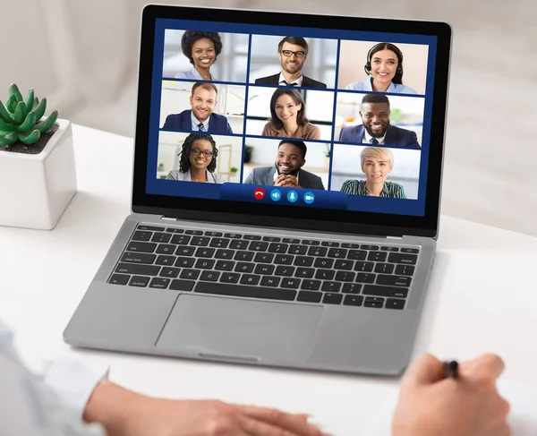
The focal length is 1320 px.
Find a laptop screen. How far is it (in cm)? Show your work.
Position in the image: (290, 117)
Opposite edges: (150, 106), (430, 125)
Size in the image = sqrt((430 - 150)**2 + (125 - 106)**2) = 281 px
Real size ~ 27.6 cm
Depth = focal length * real size / size in the image = 1320 * 27.6 / 281 = 129.7 cm
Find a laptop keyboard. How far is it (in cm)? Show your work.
Position in the image: (267, 268)
Opposite edges: (122, 257), (412, 276)
Size in the image = sqrt((412 - 122)**2 + (276 - 257)**2) = 291 px
Real size ~ 27.4 cm
Depth = focal length * real size / size in the image = 1320 * 27.4 / 291 = 124.3 cm
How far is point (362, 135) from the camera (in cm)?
129.0
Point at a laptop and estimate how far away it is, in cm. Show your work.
Position in the image: (278, 191)
Opposite edges: (190, 357), (370, 19)
Size in the image = sqrt((370 - 190)**2 + (357 - 19)**2) = 383 px
Real size ~ 37.3 cm
Depth = focal length * real size / size in the image = 1320 * 37.3 / 383 = 128.6 cm
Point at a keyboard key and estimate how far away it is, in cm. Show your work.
Position in the image: (245, 291)
Opposite edges: (195, 286), (295, 295)
Size in the image = sqrt((295 - 195)**2 + (295 - 286)**2) = 100 px
Real size ~ 9.3 cm
Depth = focal length * real size / size in the image = 1320 * 9.3 / 100 = 122.8 cm
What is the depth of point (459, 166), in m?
1.57
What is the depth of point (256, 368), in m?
1.15
